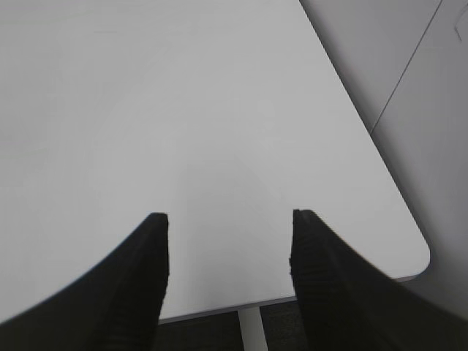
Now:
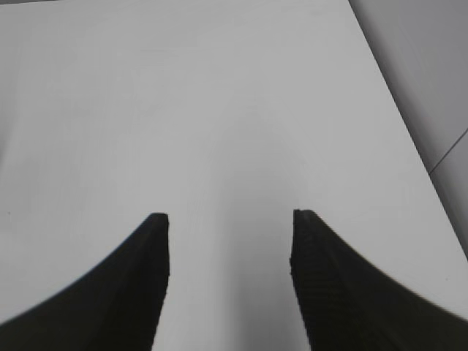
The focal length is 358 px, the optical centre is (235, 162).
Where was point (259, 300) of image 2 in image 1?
[220, 243]
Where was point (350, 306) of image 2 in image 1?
on the gripper
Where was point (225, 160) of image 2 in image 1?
[186, 121]
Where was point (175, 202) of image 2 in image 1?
[136, 158]
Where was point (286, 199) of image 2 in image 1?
[245, 153]
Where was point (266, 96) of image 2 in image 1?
[224, 66]
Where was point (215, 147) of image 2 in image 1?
[175, 110]
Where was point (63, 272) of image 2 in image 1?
[19, 225]
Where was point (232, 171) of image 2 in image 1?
[192, 130]
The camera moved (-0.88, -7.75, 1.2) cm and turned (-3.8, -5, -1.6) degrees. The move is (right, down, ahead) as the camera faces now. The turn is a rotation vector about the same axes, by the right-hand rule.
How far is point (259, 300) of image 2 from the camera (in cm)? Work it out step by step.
Match in image 1: (220, 243)
Lens distortion: small
Corrected for the turn = (220, 243) rotated by (3.8, 5, 1.6) degrees = (249, 218)
Parallax in y = 218 - 300 = -82 px
Pixels from centre = 218 - 162 = 56 px
Depth = (focal length * move down - pixels from centre * move ahead) / parallax = (358 * (-7.75) - 56 * 1.2) / (-82) = (-2774.5 - 67.2) / (-82) = -2841.7 / (-82) = 34.7 cm
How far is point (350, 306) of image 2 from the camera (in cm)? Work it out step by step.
Match in image 1: it moves with the camera, so can't triangulate
Depth by eye: about 6.9 cm
